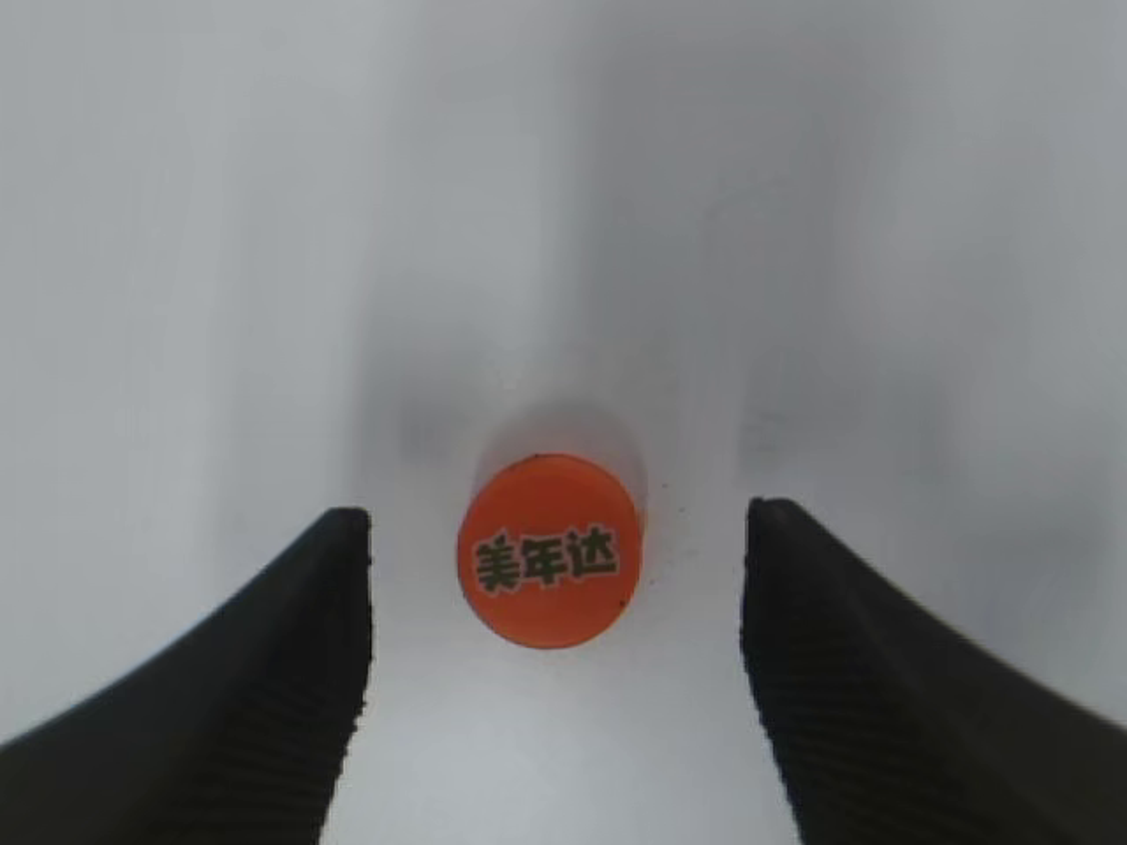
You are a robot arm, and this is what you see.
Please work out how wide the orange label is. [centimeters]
3 centimeters
